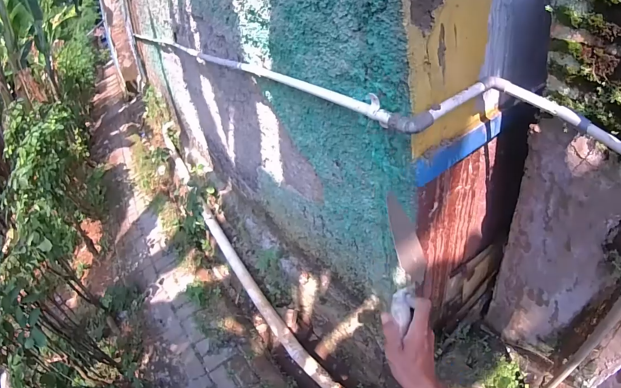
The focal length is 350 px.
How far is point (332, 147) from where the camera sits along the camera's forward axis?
0.891 metres

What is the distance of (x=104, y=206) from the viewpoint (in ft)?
9.717

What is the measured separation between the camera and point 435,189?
2.411 feet

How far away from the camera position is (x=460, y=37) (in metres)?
0.555

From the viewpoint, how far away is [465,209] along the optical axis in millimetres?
885

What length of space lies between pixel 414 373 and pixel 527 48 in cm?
84.5

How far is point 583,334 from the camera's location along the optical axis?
74.3 cm

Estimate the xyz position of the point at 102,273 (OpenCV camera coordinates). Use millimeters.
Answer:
(-1686, 595, 2337)

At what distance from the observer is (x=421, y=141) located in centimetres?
62.6

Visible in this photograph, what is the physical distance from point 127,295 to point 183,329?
56.5cm

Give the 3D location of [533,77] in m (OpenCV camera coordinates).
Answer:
(0.622, -0.348, 0.798)

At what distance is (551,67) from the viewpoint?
20.64 inches

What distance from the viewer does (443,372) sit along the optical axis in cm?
100.9

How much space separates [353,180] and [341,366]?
3.809 ft

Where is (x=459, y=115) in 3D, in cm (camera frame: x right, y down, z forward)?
(30.8, -16.9, 66.8)

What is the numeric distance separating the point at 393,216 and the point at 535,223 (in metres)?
0.539
